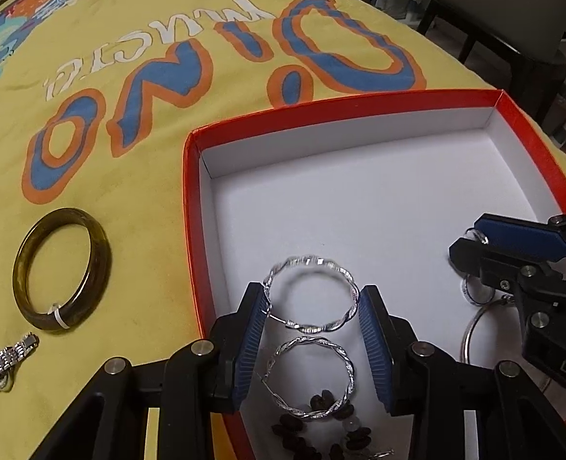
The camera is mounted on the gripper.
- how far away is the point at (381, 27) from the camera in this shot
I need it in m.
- Close to 0.273 m.
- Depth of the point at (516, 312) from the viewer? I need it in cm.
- Looks like 12.3 cm.
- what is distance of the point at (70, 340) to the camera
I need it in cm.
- That's 11.8 cm.
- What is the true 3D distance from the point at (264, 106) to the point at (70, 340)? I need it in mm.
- That's roughly 184 mm.
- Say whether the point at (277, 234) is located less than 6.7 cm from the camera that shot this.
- no
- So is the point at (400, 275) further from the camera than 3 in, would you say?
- yes
